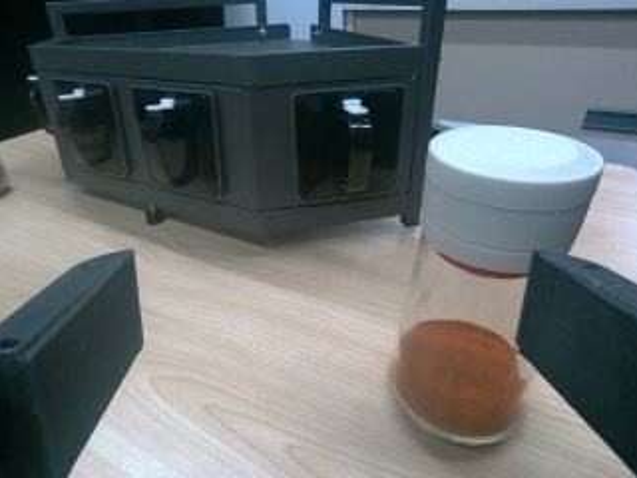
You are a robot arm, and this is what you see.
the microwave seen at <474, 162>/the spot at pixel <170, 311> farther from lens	Microwave not found
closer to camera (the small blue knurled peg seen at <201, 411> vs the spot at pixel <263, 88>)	Not in this picture
which nearer the spot at pixel <172, 405> vs the spot at pixel <265, 150>	The spot at pixel <172, 405>
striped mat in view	No
